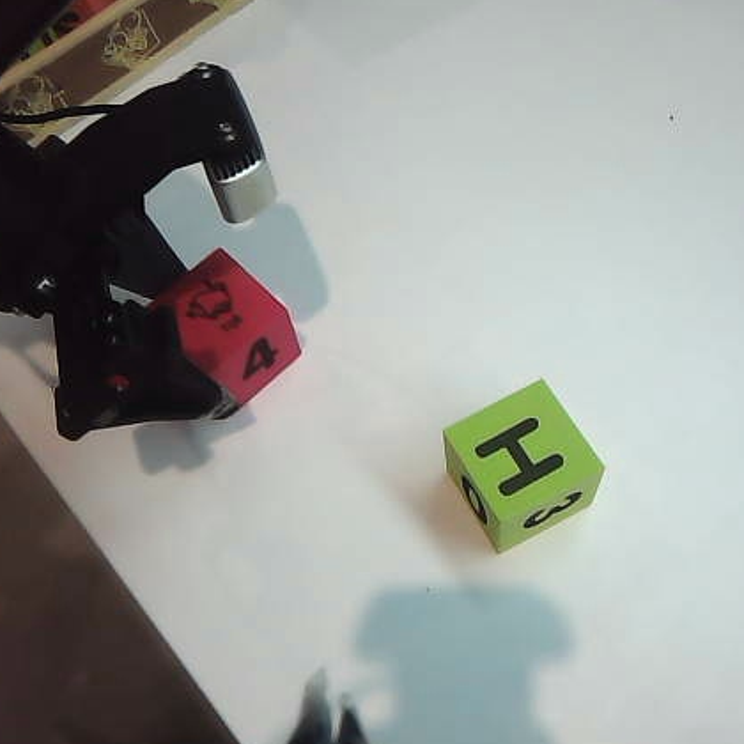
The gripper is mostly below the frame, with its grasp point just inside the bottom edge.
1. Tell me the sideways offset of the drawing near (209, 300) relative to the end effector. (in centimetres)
Left by 9.3 cm
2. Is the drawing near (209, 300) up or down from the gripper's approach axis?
Down
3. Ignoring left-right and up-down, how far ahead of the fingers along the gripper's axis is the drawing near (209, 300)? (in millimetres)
297 mm
